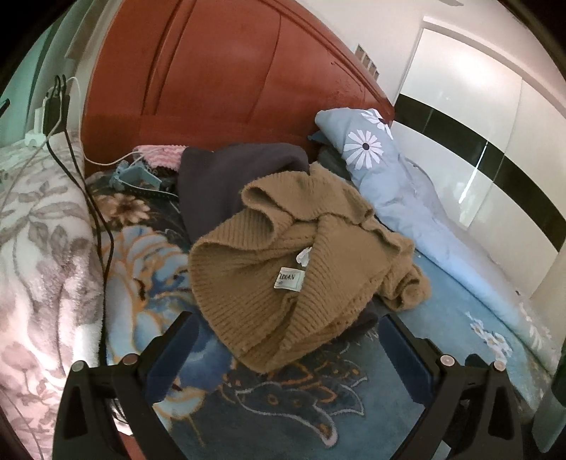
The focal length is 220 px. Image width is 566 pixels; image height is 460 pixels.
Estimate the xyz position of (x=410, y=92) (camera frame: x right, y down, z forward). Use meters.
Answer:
(1.158, -1.452, 1.380)

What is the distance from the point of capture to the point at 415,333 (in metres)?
0.265

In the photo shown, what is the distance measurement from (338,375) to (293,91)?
0.727 metres

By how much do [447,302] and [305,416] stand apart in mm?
425

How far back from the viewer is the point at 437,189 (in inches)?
58.51

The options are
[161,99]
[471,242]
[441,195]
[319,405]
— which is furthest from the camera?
[441,195]

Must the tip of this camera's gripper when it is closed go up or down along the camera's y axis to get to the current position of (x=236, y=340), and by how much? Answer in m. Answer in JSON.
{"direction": "down", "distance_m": 0.040}

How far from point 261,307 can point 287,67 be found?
65.3cm

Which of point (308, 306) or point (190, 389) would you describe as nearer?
point (190, 389)

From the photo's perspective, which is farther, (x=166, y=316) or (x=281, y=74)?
(x=281, y=74)

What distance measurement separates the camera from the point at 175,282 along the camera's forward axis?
188 mm

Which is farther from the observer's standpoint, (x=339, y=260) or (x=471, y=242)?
(x=471, y=242)

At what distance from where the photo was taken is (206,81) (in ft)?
1.188

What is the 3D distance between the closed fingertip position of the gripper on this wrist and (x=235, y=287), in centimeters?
7.0

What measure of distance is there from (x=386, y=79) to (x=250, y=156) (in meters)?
1.730

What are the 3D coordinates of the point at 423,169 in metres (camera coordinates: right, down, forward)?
(1.193, -0.685, 1.522)

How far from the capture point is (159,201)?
281mm

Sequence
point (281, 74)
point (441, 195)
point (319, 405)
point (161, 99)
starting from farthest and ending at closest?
point (441, 195) → point (281, 74) → point (161, 99) → point (319, 405)

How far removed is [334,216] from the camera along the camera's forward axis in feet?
0.769

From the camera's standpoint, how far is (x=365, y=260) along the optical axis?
230 mm

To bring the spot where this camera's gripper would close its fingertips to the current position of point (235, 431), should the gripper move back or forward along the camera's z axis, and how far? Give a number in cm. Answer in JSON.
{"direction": "back", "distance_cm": 2.5}

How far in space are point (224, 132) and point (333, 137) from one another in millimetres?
358

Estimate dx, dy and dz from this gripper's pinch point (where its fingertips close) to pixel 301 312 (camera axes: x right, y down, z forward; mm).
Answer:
(12, 16, 37)

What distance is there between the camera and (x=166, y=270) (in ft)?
0.636

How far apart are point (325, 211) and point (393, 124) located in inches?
77.89

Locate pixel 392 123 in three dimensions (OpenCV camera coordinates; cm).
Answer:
(97.8, -114.8, 158.2)

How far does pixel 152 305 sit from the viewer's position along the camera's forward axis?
0.520 ft
